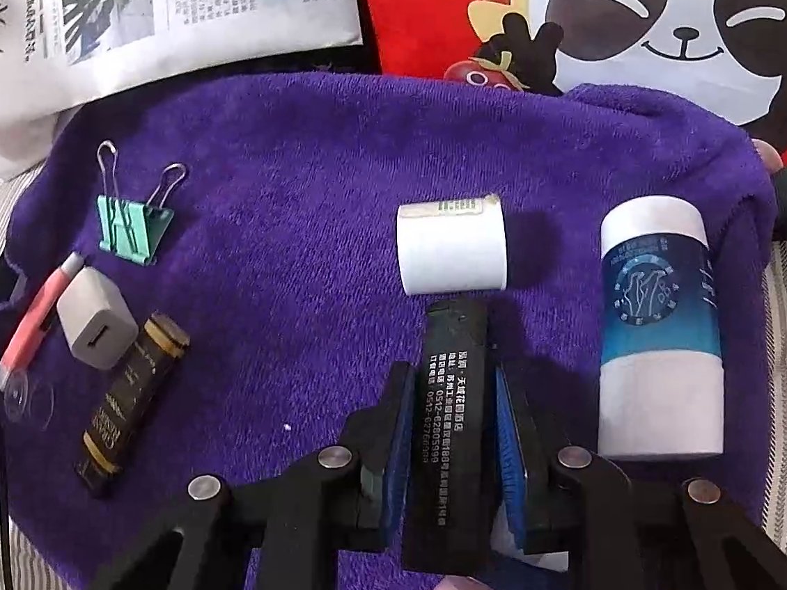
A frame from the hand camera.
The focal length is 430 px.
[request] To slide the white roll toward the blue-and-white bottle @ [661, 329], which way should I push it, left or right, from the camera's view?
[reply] Right
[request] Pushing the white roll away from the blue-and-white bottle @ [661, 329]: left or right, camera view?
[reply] Left
